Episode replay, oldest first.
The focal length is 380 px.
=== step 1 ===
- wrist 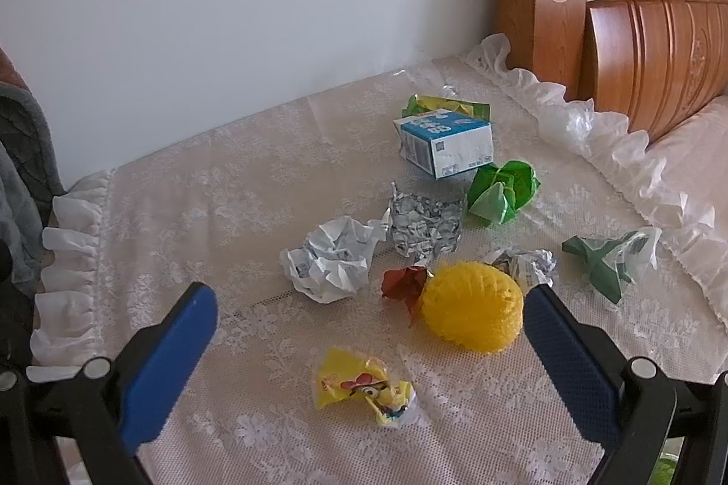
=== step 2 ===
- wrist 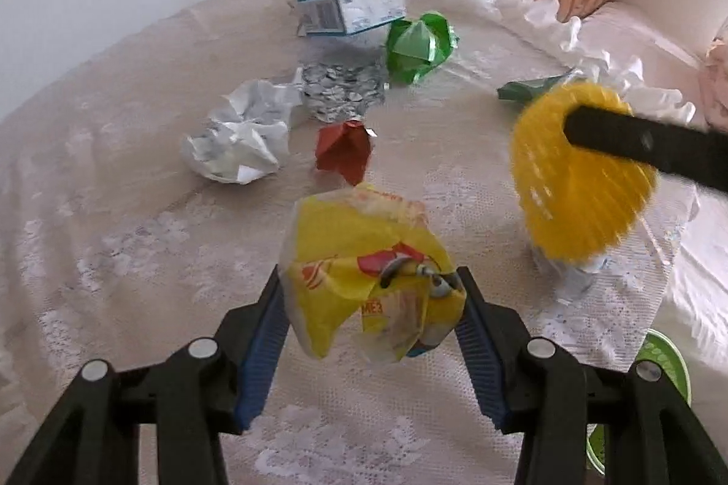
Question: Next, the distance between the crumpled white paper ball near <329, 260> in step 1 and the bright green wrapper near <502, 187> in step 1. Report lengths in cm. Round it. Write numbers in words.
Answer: Fifteen centimetres

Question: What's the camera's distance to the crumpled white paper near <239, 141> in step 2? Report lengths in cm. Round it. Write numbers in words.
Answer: Twenty-two centimetres

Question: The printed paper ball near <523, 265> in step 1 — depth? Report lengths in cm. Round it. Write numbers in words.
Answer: Twenty-six centimetres

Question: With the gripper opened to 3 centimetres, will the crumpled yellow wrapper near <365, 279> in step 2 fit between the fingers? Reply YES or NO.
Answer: NO

